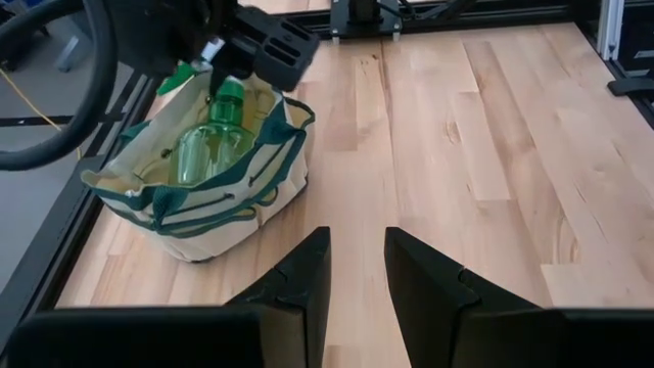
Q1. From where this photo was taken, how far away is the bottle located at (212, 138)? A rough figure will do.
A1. The bottle located at (212, 138) appears at a camera distance of 30 centimetres.

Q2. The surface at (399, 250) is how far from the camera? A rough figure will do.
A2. Along the camera's viewing axis, the surface at (399, 250) is 9 centimetres out.

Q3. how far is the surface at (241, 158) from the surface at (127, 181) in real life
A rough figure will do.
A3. The actual distance between the surface at (127, 181) and the surface at (241, 158) is close to 11 centimetres.

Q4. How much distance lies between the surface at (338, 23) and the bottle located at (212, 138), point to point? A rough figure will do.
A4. The estimated distance from the bottle located at (212, 138) to the surface at (338, 23) is 40 centimetres.

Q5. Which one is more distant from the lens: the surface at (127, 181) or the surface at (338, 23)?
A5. Measured from the camera, the farther of the surface at (127, 181) and the surface at (338, 23) is the surface at (338, 23).

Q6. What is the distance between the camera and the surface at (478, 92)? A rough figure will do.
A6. Looking through the camera, the surface at (478, 92) is about 49 centimetres away.

